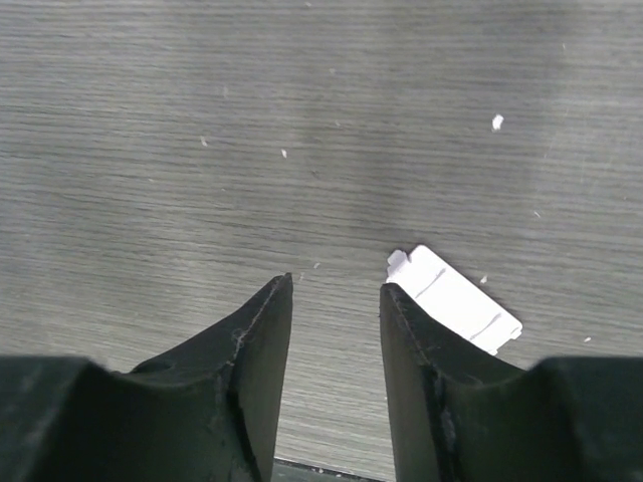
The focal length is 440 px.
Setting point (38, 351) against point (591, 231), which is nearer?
point (591, 231)

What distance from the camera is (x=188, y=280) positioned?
211mm

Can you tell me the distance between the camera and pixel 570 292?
16.6 cm

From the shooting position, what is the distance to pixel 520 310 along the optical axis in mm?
174

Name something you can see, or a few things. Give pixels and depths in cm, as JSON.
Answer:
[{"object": "table", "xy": [117, 121], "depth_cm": 18.8}, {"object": "small white ribbed cover", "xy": [454, 299], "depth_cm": 17.9}]

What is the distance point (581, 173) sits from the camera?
149 mm

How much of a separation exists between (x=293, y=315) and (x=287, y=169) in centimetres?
6.9

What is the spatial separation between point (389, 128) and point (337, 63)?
0.097 feet

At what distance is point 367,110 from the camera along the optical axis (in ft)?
0.525

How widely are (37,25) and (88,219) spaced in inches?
3.28

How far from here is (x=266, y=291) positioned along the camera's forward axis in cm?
13.3

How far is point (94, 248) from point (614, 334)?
237 millimetres

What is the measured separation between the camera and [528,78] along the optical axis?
0.142 metres

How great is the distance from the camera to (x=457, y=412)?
5.2 cm

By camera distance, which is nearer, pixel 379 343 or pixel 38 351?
pixel 379 343

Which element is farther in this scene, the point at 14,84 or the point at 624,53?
the point at 14,84

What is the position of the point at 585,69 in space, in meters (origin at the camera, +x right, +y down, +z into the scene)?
(0.086, -0.056, 0.137)

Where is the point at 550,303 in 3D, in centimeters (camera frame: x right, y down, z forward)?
(9.2, 2.5, 17.0)
